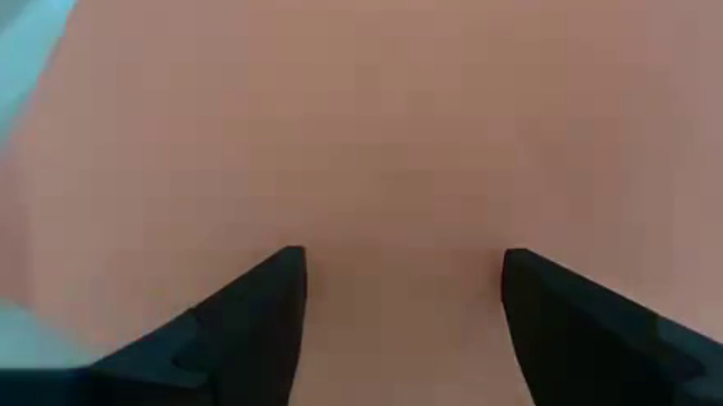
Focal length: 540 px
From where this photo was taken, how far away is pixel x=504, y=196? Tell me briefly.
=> Pixel x=504, y=196 sits 13.4 cm from the camera.
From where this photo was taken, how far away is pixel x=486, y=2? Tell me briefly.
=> Pixel x=486, y=2 sits 15.3 cm from the camera.
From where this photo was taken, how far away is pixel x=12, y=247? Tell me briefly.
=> Pixel x=12, y=247 sits 12.9 cm from the camera.
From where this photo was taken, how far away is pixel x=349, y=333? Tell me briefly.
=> Pixel x=349, y=333 sits 12.3 cm from the camera.
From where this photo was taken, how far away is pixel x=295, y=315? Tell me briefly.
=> Pixel x=295, y=315 sits 9.4 cm from the camera.
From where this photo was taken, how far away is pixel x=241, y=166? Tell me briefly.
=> Pixel x=241, y=166 sits 13.6 cm from the camera.
